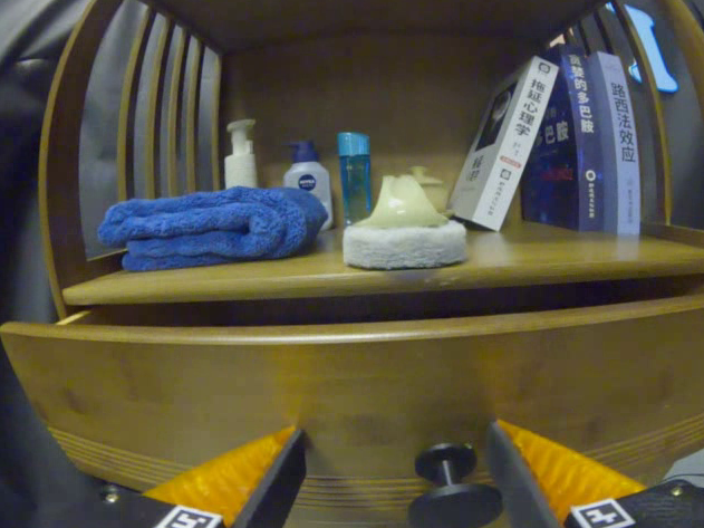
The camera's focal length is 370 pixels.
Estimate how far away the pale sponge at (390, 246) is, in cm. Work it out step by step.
True size ≈ 6.9 cm
Edges: (342, 248), (465, 243)
Apparent size = √((465 − 342)² + (248 − 243)²) = 123 px
Depth = focal length × true size / apparent size = 370 × 6.9 / 123 = 20.8 cm
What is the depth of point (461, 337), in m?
0.14
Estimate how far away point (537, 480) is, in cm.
9.5
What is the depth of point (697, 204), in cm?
61.7
